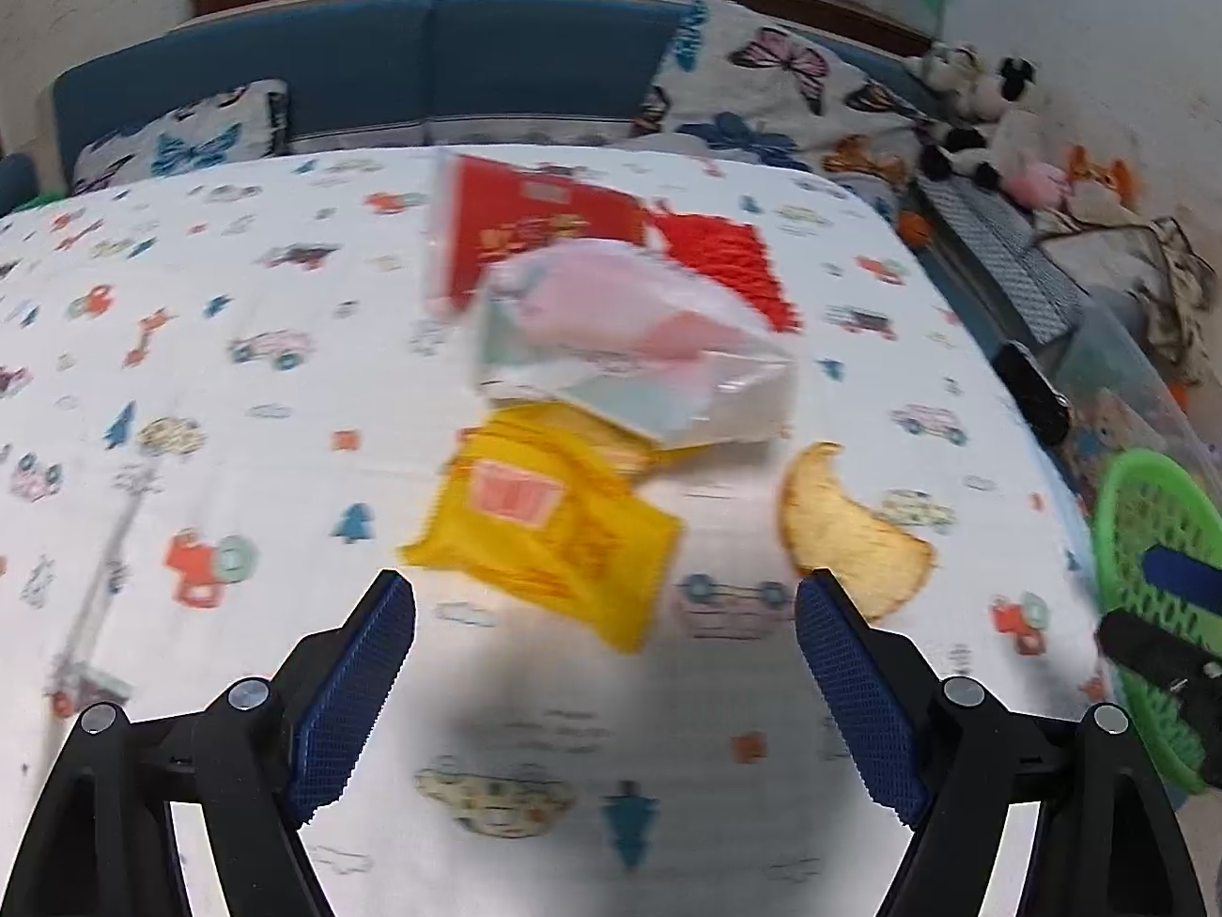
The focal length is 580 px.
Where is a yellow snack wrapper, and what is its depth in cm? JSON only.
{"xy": [532, 513], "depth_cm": 20.2}
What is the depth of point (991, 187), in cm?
93.7
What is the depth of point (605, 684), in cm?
19.1
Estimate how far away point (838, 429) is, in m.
0.29
